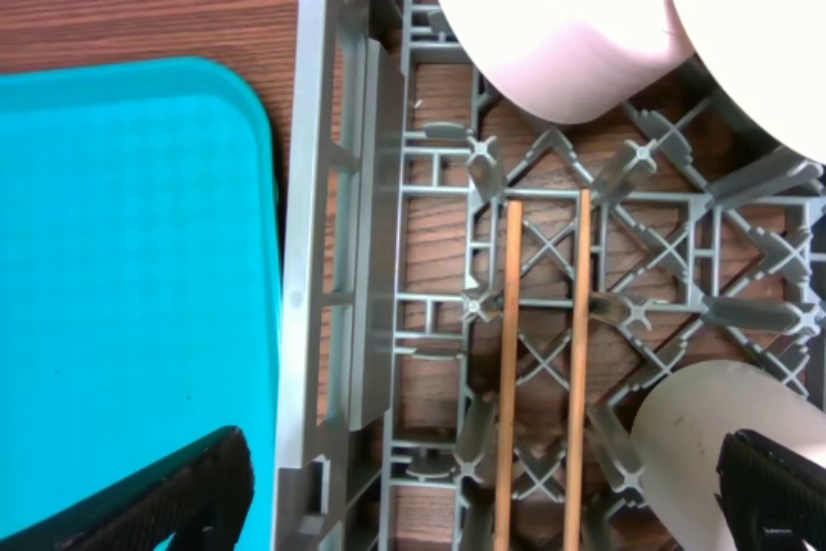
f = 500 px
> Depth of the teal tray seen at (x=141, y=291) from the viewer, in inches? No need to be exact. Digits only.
10
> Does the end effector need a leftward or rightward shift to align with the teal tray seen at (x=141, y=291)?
left
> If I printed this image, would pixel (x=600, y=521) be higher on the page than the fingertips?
no
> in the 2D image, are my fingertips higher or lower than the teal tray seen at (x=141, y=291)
lower
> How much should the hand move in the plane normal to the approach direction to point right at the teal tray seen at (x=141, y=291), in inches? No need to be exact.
left: 7; down: 2
